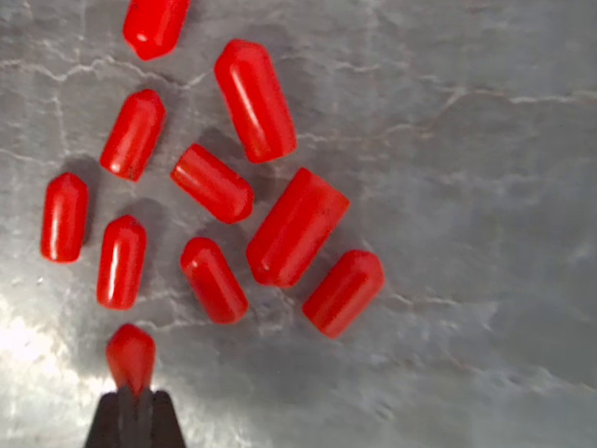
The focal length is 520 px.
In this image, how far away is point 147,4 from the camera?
3.79 inches

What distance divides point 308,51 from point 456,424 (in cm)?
8.4

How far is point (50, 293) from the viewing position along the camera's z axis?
114 mm

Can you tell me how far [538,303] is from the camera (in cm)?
13.7

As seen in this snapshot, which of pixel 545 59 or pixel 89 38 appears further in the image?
pixel 545 59

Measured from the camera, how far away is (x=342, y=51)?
11.6cm

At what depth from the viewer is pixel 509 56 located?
12.4 cm

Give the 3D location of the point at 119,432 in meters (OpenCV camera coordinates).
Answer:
(-0.030, 0.032, 0.087)

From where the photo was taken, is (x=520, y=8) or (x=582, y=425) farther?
(x=582, y=425)

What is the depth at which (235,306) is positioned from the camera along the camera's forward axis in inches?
4.62

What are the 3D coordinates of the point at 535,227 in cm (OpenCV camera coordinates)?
(4.6, -0.1, 13.3)

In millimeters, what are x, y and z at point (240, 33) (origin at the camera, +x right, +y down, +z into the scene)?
(-12, -38, 110)

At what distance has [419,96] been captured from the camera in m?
0.122

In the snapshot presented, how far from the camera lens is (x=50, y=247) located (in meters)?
0.104

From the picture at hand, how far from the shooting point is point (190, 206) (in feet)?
0.381

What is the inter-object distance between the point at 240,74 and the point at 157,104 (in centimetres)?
1.8

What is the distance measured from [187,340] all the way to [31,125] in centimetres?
5.9

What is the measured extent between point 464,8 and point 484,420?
8.4cm

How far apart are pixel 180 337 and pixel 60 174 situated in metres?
0.045

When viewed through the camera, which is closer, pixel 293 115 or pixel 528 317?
pixel 293 115

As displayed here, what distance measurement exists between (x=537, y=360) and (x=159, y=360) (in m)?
0.082
